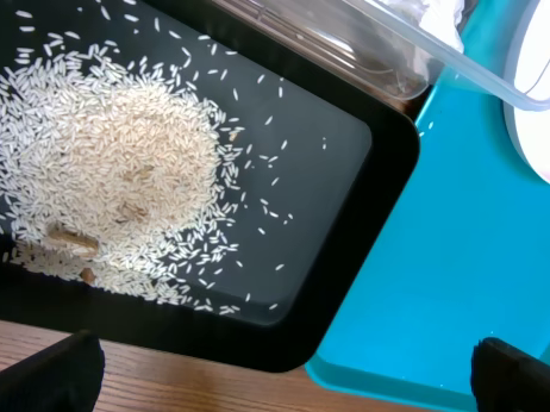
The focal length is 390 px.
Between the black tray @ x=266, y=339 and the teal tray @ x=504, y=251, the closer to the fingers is the black tray.
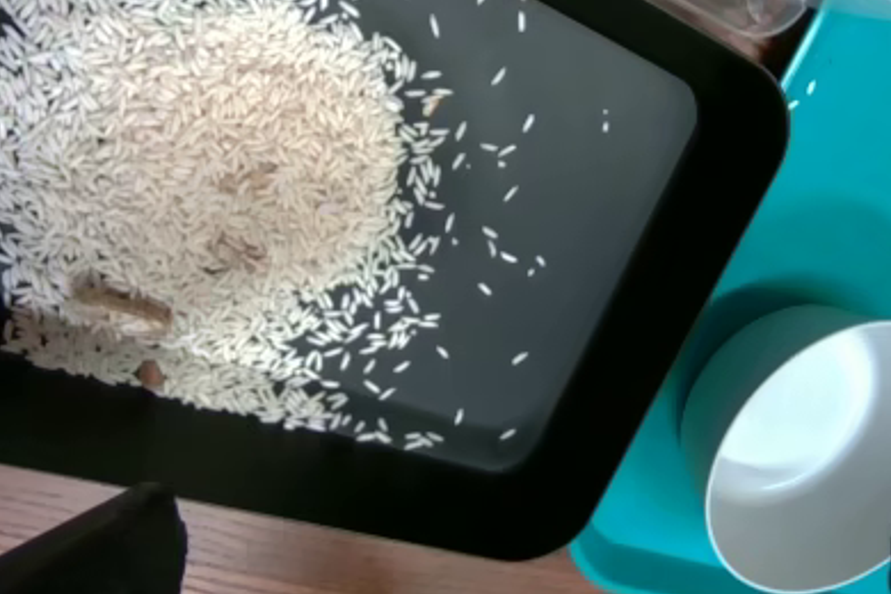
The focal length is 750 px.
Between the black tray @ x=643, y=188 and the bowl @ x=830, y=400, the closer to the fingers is the black tray.
